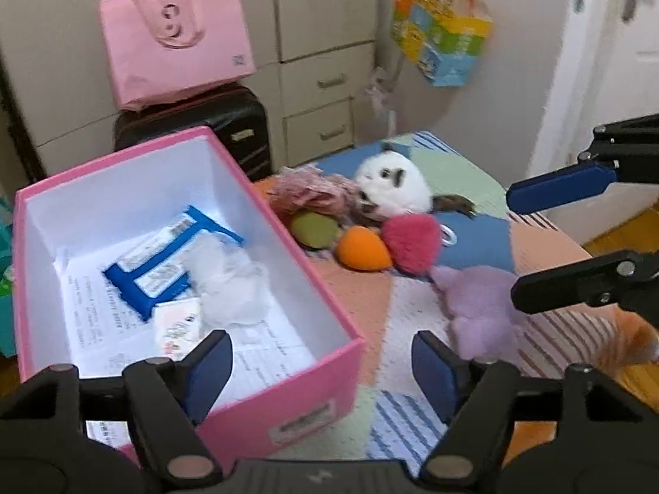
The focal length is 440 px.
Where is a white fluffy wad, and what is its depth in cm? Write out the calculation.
Pixel: (233, 283)
Endpoints: (213, 234), (243, 325)
Apparent span = sqrt((243 - 213)^2 + (325 - 234)^2) = 96 px
Actual span: about 8.4 cm
Distance from the camera = focal length * actual span / apparent span = 440 * 8.4 / 96 = 38.5 cm
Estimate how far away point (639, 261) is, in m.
0.13
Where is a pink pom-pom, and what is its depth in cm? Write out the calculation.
Pixel: (410, 241)
Endpoints: (411, 214), (411, 276)
Apparent span = 276 - 214 = 62 px
Actual span: about 6.0 cm
Distance from the camera = focal length * actual span / apparent span = 440 * 6.0 / 62 = 42.6 cm
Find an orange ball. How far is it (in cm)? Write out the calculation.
Pixel: (363, 253)
Endpoints: (335, 249), (386, 249)
Apparent span = 386 - 335 = 51 px
Actual span: about 4.8 cm
Distance from the camera = focal length * actual span / apparent span = 440 * 4.8 / 51 = 41.4 cm
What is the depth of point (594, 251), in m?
1.32
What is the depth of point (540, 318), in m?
0.38
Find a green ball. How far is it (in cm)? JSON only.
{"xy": [313, 229], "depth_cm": 43.1}
